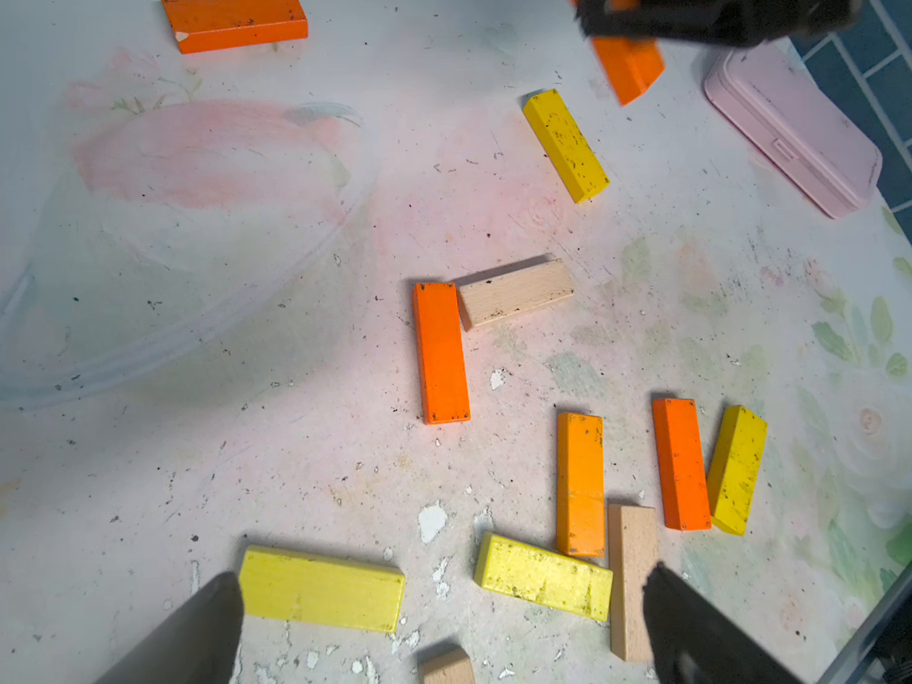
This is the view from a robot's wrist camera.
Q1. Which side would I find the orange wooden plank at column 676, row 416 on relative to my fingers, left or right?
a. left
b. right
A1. b

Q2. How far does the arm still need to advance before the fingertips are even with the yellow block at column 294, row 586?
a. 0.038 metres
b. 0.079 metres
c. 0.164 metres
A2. b

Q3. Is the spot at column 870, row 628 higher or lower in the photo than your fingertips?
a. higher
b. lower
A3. b

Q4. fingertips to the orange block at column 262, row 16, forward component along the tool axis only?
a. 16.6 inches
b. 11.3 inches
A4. b

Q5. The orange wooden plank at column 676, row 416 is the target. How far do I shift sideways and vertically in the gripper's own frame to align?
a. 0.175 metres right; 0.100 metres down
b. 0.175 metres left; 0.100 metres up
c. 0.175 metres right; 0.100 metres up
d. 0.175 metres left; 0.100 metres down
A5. a

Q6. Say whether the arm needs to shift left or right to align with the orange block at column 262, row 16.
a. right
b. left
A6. b

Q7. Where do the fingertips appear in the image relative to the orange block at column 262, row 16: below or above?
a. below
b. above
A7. a

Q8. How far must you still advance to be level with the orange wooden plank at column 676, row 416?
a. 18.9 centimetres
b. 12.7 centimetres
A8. a

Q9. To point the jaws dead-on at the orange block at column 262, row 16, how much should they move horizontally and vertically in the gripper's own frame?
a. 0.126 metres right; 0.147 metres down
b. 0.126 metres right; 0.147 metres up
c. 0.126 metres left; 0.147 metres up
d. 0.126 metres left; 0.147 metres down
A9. c

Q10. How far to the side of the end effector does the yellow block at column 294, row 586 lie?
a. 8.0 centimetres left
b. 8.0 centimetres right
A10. a

